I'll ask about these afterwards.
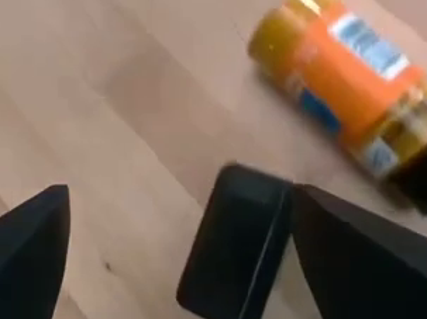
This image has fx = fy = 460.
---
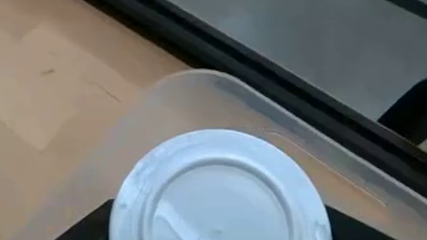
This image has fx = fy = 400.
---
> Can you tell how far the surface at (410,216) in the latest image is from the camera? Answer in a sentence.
By my estimate, the surface at (410,216) in the latest image is 23.4cm from the camera.
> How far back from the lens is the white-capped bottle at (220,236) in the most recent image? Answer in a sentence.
Along the camera's viewing axis, the white-capped bottle at (220,236) in the most recent image is 8.2cm out.
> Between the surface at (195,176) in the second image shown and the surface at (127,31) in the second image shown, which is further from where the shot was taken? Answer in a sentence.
Of the surface at (127,31) in the second image shown and the surface at (195,176) in the second image shown, the one farther from the camera is the surface at (127,31) in the second image shown.
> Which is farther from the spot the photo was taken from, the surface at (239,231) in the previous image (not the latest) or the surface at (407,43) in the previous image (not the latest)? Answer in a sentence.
Of the surface at (239,231) in the previous image (not the latest) and the surface at (407,43) in the previous image (not the latest), the camera is farther from the surface at (407,43) in the previous image (not the latest).
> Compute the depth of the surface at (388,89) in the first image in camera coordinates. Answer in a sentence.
Relative to the camera, the surface at (388,89) in the first image sits at a depth of 20.0cm.
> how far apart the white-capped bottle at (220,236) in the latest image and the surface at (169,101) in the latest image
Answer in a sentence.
The 3D distance between the white-capped bottle at (220,236) in the latest image and the surface at (169,101) in the latest image comes to 17.5cm.
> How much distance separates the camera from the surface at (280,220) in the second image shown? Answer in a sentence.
From the lens, the surface at (280,220) in the second image shown is about 8.4cm away.
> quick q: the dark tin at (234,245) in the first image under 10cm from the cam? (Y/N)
N
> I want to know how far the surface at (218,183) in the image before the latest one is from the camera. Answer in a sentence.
In camera coordinates, the surface at (218,183) in the image before the latest one has a depth of 18.1cm.
